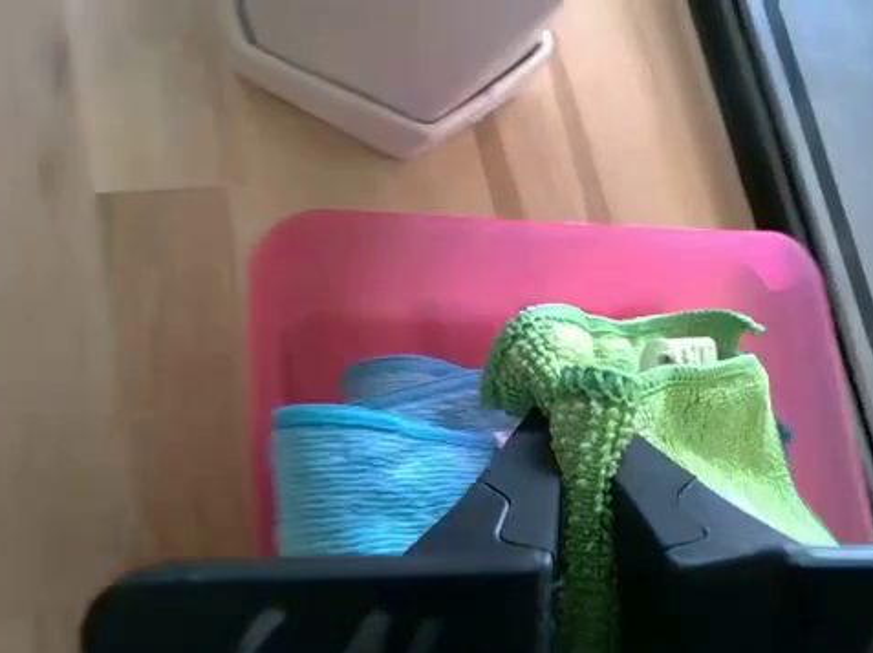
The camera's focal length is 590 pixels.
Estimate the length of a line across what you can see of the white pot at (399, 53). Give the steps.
True size ≈ 10.7 cm
Edges: (249, 79), (524, 79)
Size in the image = 524 - 249 = 275 px
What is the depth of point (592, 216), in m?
0.262
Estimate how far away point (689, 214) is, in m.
0.285
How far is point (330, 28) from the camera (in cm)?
17.2
